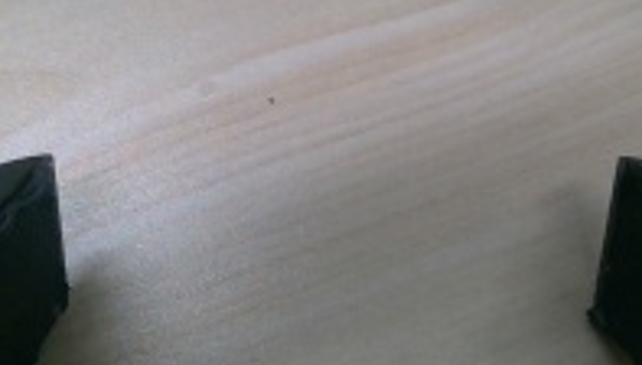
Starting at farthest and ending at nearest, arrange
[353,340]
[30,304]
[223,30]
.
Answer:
[223,30], [353,340], [30,304]

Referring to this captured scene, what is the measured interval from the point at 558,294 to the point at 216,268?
52mm

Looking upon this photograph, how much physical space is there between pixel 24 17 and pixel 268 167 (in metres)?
0.055

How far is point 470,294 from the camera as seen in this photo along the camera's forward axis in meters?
0.109

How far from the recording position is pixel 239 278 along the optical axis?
0.353ft

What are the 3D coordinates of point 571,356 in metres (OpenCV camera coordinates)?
(0.036, 0.025, 0.107)

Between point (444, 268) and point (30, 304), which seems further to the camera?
point (444, 268)

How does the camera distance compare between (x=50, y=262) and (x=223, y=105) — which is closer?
(x=50, y=262)

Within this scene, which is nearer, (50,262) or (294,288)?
(50,262)

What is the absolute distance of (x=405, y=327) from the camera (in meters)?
0.106

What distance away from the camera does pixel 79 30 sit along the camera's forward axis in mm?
125

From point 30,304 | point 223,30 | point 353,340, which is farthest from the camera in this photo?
point 223,30

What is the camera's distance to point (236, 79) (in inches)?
4.85

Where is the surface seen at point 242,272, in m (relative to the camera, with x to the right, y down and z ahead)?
(-0.012, 0.014, 0.108)

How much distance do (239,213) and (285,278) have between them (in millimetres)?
13

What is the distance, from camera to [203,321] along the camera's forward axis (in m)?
0.104

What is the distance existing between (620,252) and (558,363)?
0.023m

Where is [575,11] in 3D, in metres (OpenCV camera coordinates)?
(0.048, -0.032, 0.135)

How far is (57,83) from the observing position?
0.120m

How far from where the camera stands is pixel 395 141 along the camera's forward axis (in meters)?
0.120

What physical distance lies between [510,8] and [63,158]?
0.281ft

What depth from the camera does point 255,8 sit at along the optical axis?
0.130m
